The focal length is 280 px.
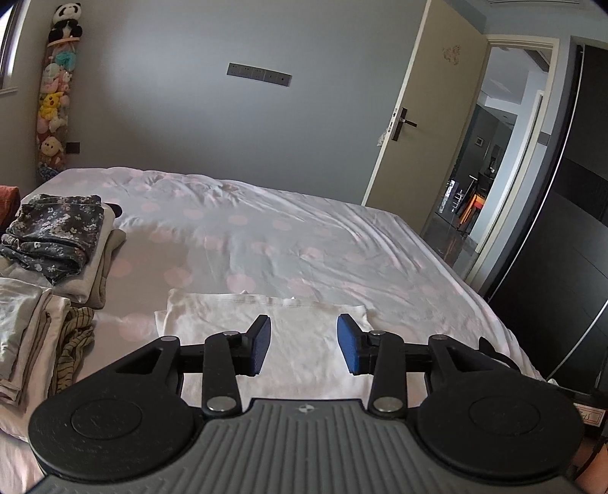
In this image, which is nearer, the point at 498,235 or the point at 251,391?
the point at 251,391

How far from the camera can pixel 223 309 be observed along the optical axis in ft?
1.85

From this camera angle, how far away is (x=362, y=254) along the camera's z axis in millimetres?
959

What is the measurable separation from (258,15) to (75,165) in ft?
5.73

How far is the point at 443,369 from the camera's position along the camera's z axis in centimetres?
7.3

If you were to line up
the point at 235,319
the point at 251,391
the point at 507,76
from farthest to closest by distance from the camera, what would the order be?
the point at 507,76, the point at 235,319, the point at 251,391

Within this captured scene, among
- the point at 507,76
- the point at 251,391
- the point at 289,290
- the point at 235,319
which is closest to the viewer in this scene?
the point at 251,391

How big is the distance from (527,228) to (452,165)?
0.95 m

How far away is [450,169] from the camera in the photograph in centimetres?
221.6

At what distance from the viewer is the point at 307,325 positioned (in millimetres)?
593

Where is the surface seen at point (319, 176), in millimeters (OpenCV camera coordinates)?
(106, -580, 2075)

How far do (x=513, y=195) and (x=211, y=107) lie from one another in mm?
2173

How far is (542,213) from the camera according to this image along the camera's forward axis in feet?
4.52

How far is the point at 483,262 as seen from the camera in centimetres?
179.0

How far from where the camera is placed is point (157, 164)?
5.820ft

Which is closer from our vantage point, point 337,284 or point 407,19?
point 337,284

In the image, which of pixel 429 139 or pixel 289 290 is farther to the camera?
pixel 429 139

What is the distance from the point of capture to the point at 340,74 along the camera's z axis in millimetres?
1701

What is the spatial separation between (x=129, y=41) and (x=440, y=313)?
2342 mm

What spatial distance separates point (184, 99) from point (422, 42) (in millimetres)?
1724

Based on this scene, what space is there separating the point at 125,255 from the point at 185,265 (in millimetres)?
164

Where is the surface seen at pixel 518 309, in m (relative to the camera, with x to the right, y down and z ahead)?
(1.454, 0.377, 1.506)

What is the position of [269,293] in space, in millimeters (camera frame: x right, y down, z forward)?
(-85, 93, 666)
